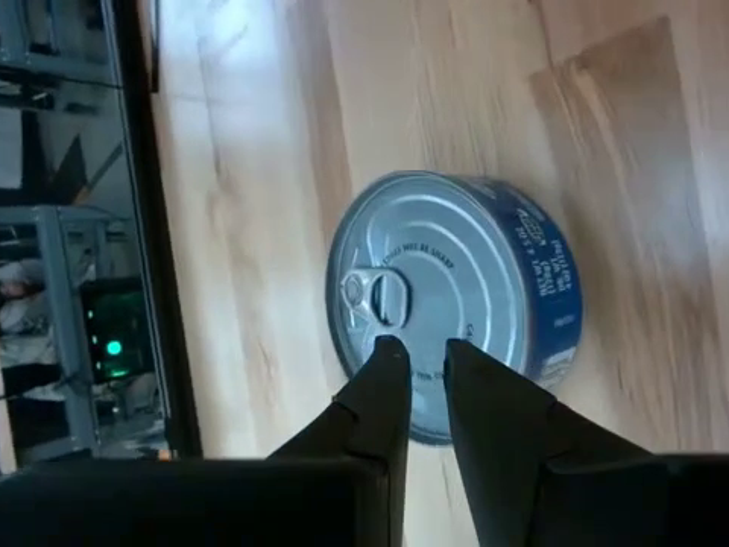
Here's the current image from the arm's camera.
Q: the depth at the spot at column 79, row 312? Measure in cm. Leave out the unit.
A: 235.0
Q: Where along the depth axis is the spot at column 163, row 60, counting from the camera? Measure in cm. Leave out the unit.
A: 36.1
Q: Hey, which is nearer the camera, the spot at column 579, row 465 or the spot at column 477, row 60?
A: spot at column 579, row 465
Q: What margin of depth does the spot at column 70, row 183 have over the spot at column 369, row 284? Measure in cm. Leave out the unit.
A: 258.5
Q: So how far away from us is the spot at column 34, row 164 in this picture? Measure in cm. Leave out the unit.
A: 267.0
